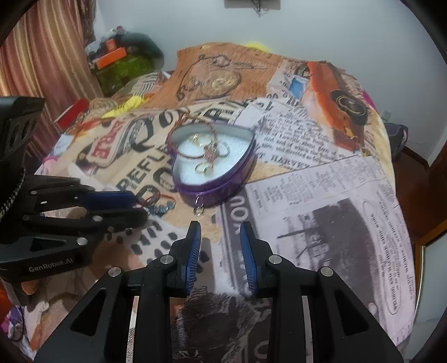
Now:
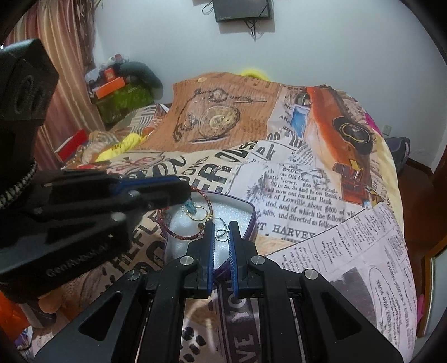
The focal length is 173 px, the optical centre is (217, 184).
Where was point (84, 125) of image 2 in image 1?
[84, 96]
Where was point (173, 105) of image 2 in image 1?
[177, 70]
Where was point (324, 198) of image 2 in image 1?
[317, 140]
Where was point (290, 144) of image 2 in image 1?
[288, 103]
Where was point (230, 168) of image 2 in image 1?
[232, 111]
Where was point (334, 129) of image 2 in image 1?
[331, 100]
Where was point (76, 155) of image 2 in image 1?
[77, 121]
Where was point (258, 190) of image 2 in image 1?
[257, 128]
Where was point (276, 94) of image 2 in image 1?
[277, 64]
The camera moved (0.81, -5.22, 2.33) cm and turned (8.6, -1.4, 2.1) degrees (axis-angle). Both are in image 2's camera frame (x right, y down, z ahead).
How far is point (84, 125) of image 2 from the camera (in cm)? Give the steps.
Same point in image 1: (84, 96)
Lens distortion: too large to triangulate
Depth by eye ~ 132.1 cm
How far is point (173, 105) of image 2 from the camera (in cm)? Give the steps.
Same point in image 1: (177, 70)
Lens distortion: too large to triangulate
Depth by eye ~ 59.1 cm
